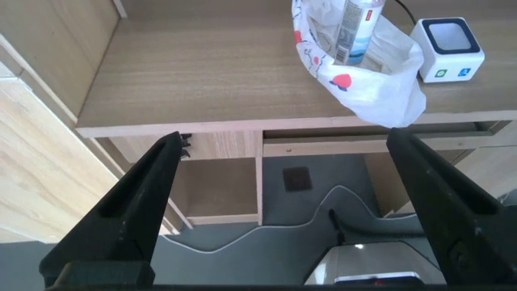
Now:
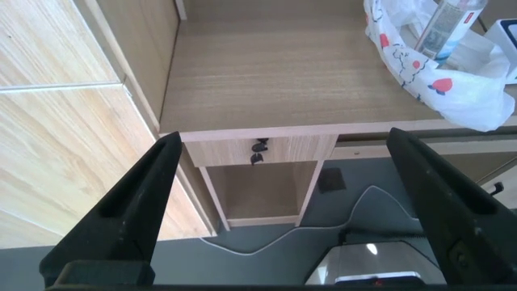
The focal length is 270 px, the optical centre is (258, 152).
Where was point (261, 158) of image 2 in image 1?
[187, 154]
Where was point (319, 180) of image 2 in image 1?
[284, 179]
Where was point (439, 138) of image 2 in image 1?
[369, 136]
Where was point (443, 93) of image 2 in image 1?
[344, 89]
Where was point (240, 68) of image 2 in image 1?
[168, 65]
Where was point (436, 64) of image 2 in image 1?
[332, 60]
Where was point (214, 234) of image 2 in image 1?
[176, 232]
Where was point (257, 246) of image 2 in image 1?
[219, 244]
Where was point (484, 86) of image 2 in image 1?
[383, 83]
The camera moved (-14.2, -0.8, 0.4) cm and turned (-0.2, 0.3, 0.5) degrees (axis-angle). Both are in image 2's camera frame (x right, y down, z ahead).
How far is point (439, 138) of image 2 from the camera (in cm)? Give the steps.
Match in image 1: (369, 136)
Lens distortion: small
With the camera's turn undone = (369, 136) rotated by (0.2, -0.3, -0.5) degrees = (367, 134)
Disparity in x = 367 − 439 = -72 px
Pixels from centre = 367 − 258 = 109 px
Depth = (focal length × move right − pixels from centre × move ahead) ÷ disparity = (270 × (-14.2) − 109 × 0.4) ÷ (-72) = (-3834 − 43.6) ÷ (-72) = -3877.6 ÷ (-72) = 53.9 cm
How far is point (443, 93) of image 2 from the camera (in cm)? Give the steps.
Match in image 1: (344, 89)
Lens distortion: small
With the camera's turn undone = (344, 89) rotated by (0.2, -0.3, -0.5) degrees = (342, 87)
Disparity in x = 342 − 443 = -101 px
Pixels from centre = 342 − 258 = 84 px
Depth = (focal length × move right − pixels from centre × move ahead) ÷ disparity = (270 × (-14.2) − 84 × 0.4) ÷ (-101) = (-3834 − 33.6) ÷ (-101) = -3867.6 ÷ (-101) = 38.3 cm
